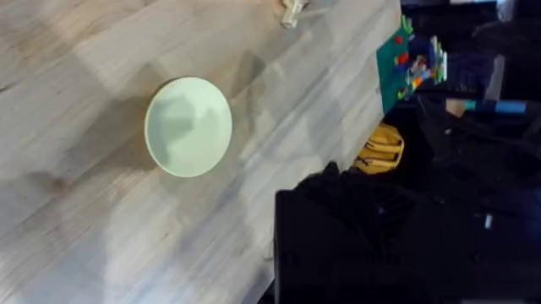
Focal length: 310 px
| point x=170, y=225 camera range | 364 millimeters |
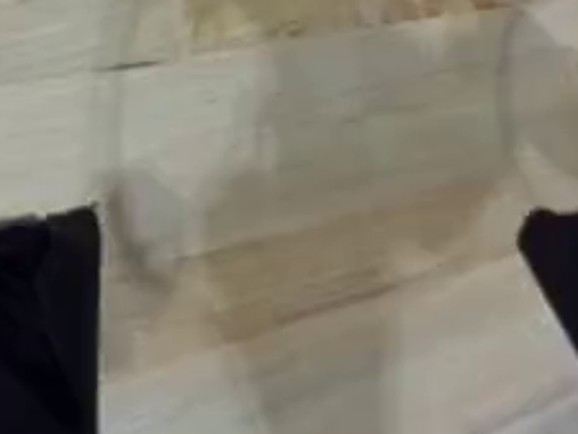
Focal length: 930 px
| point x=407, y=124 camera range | 512 millimeters |
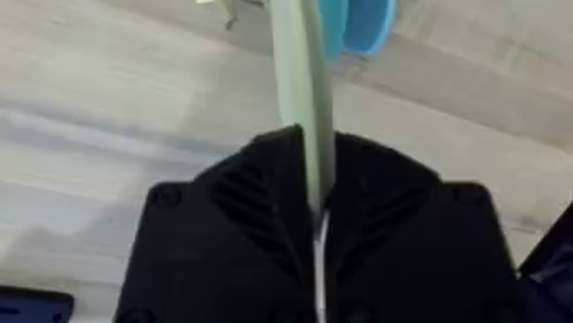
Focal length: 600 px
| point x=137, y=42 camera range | 373 millimeters |
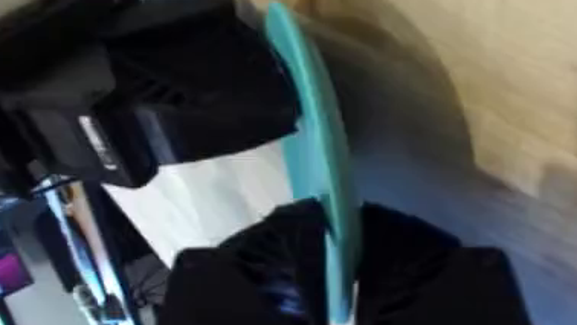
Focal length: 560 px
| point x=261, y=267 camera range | 167 millimeters |
